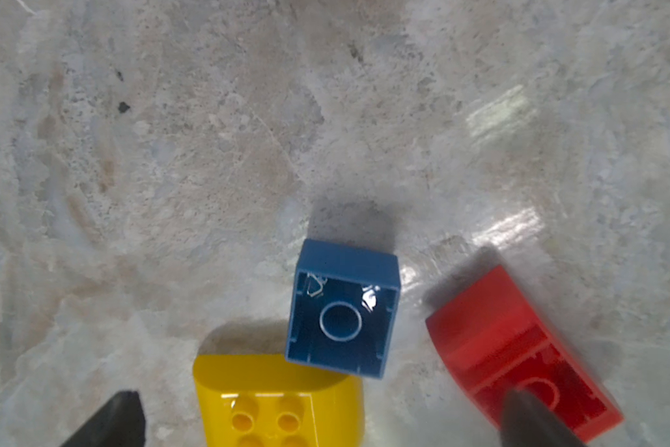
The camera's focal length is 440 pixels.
If this photo were flipped left-to-right, would the blue lego @ 349,287 be to the left or right of the red sloped lego @ 496,346?
Right.

Would the NumPy slice img[:, :img.shape[1] // 2] include the red sloped lego @ 496,346?
No.

If the picture were flipped upside down, would the small yellow lego brick @ 284,414 be below the blue lego @ 349,287?
No.

